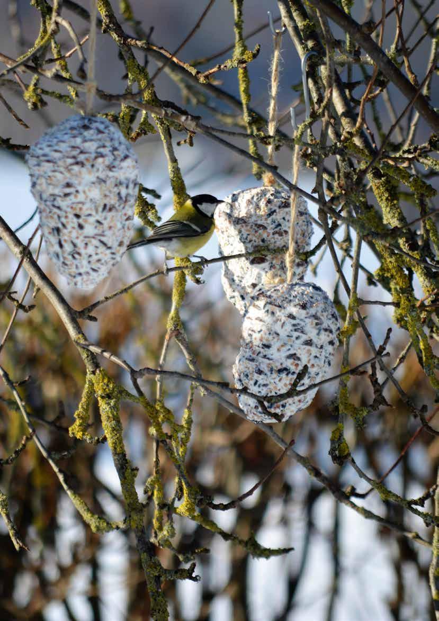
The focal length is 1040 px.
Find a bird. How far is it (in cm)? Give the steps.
Position in the image: (185, 228)
Edges: (128, 250), (222, 201)
Apparent span = √((222 − 128)² + (250 − 201)²) = 106 px
Physical span ≈ 14.1 cm
Depth = focal length × physical span / apparent span = 1040 × 14.1 / 106 = 138.3 cm
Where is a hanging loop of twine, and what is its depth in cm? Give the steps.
Position in the image: (274, 104)
Edges: (269, 184), (277, 30)
Apparent span = √((277 − 269)² + (184 − 30)²) = 154 px
Physical span ≈ 17.6 cm
Depth = focal length × physical span / apparent span = 1040 × 17.6 / 154 = 118.9 cm
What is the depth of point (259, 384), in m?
1.127
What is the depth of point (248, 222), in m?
1.248
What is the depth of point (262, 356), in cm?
112.9
